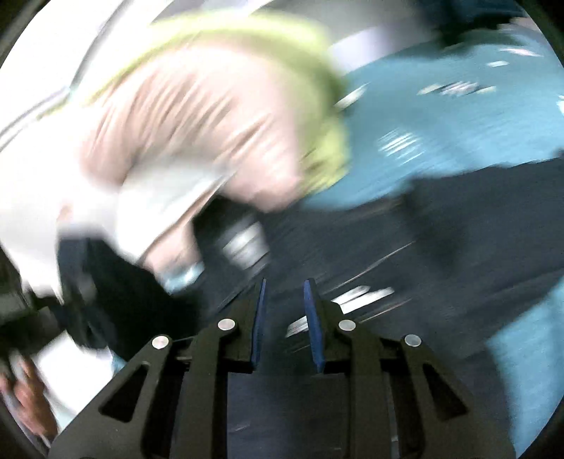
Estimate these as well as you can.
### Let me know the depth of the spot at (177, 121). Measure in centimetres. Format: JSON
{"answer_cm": 26.0}

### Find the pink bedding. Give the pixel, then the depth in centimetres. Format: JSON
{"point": [197, 134], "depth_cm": 27.1}

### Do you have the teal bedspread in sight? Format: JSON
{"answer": true}

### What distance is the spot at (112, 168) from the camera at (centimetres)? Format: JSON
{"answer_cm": 34.3}

